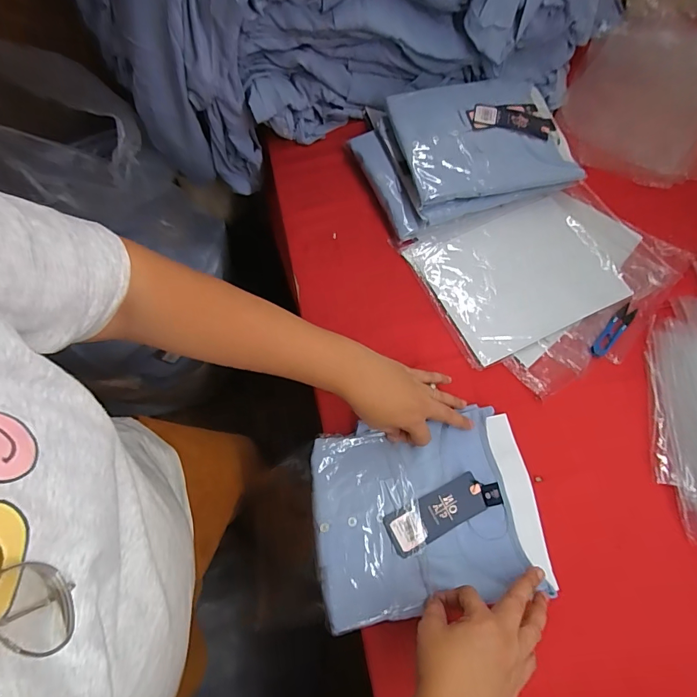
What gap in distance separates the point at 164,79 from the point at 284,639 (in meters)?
1.217

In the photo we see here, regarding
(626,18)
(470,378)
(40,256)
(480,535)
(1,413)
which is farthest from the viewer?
(626,18)

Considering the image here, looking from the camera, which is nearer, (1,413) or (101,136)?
(1,413)

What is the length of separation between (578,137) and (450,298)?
1.349ft

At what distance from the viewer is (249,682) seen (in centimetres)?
96.5

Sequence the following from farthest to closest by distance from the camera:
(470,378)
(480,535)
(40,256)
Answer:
(470,378), (480,535), (40,256)

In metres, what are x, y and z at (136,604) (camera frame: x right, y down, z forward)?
(-0.155, 0.187, 0.295)

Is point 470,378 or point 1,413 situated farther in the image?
point 470,378

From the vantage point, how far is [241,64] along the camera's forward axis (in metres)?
0.630

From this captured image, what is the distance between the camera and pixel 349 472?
19.28 inches

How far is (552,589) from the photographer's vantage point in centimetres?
45.0

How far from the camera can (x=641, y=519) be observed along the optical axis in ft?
1.607

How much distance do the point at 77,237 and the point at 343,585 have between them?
41.5 cm

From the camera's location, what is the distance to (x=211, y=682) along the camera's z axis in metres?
0.958

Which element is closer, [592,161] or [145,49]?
[145,49]

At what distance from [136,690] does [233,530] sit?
3.092ft

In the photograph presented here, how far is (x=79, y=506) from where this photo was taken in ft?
0.736

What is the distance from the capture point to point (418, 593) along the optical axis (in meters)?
0.447

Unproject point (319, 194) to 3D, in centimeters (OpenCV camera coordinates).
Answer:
(-5.0, -26.5, 69.6)

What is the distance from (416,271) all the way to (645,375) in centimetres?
34.4

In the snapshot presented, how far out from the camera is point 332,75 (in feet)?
2.232

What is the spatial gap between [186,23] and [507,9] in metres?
0.463

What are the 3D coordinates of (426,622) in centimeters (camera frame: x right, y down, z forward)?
(7.4, 26.0, 38.4)
